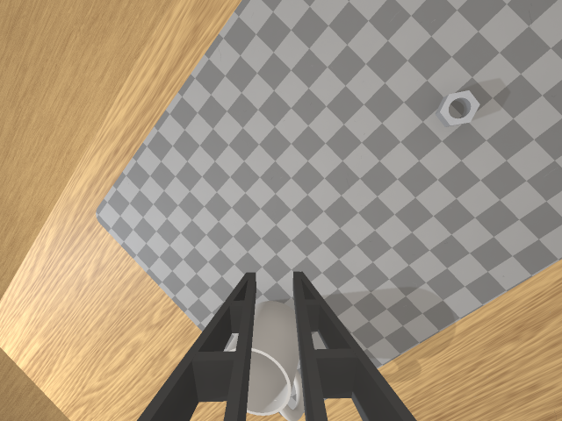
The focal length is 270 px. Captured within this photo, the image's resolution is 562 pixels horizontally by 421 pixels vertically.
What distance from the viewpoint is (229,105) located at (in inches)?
11.12

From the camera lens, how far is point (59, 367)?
443mm

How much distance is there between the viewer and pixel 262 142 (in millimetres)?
282

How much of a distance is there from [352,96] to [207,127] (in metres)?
0.155

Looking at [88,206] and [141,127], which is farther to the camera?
[88,206]

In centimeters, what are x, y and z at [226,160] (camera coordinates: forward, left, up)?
(29.6, 6.0, 5.6)

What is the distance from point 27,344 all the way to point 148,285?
0.294m

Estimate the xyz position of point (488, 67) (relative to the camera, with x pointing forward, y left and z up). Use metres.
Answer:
(0.223, -0.174, 0.120)

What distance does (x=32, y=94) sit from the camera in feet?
3.799

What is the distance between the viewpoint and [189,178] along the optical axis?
1.023 feet

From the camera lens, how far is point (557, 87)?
0.706 feet

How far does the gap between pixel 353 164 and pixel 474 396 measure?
11.07 inches

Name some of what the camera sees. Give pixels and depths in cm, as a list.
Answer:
- mug (264, 372): 30.3 cm
- nut (467, 106): 22.6 cm

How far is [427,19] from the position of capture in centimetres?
22.6

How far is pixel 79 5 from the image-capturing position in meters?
1.019

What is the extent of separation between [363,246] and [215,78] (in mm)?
235

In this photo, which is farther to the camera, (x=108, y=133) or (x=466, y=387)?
(x=108, y=133)

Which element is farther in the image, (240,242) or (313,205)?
(240,242)
